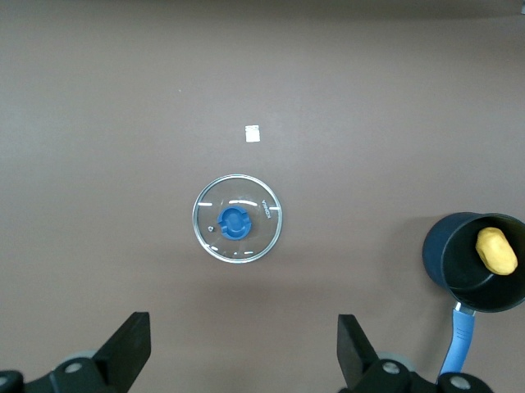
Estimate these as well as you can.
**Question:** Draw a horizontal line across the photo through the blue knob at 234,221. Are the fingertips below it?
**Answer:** Yes.

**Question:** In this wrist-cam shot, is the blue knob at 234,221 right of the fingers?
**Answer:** No.

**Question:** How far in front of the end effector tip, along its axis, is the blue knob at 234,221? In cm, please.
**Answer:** 40.1 cm.

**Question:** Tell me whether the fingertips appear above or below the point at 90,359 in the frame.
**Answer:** Above.

